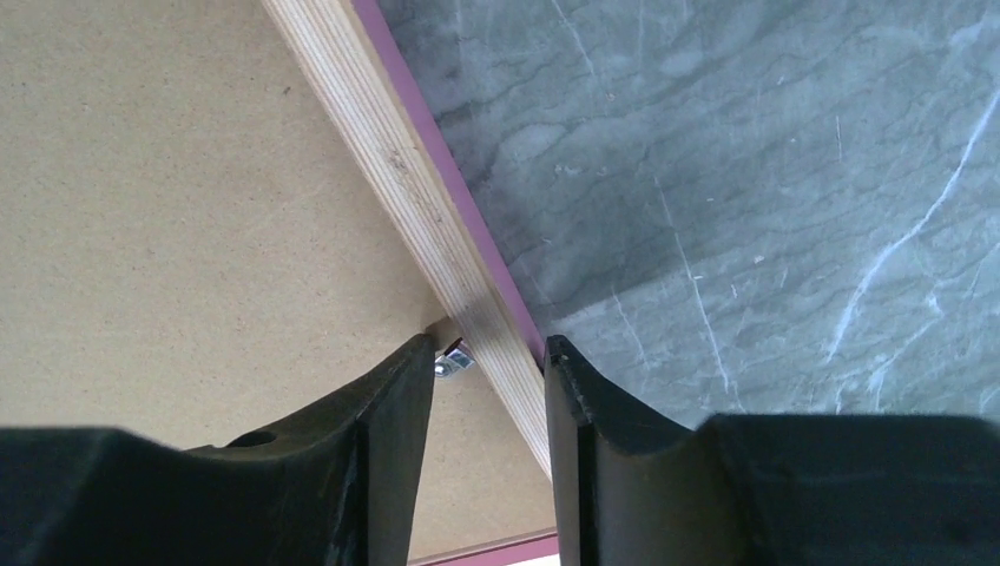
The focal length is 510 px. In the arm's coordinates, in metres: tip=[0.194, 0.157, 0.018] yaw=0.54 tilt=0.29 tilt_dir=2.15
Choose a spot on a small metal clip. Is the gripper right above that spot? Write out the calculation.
Small metal clip: pixel (453, 360)
Going straight down, the gripper lands at: (489, 343)
Gap right in the picture ≈ -0.013 m
Gap up in the picture ≈ -0.013 m
Picture right, in the arm's axes = (cos(yaw), sin(yaw)) = (cos(0.54), sin(0.54)) = (0.858, 0.514)
Picture up, in the arm's axes = (-sin(yaw), cos(yaw)) = (-0.514, 0.858)
Move = gap right × picture right + gap up × picture up = -0.013 × (0.858, 0.514) + (-0.013) × (-0.514, 0.858) = (-0.004, -0.018) m
Target = tip + move = (0.194, 0.157) + (-0.004, -0.018) = (0.190, 0.139) m
Length of the move = √((-0.004)² + (-0.018)²) = 0.018 m
Lined up (within 0.02 m)? 0.018 < 0.02, so yes
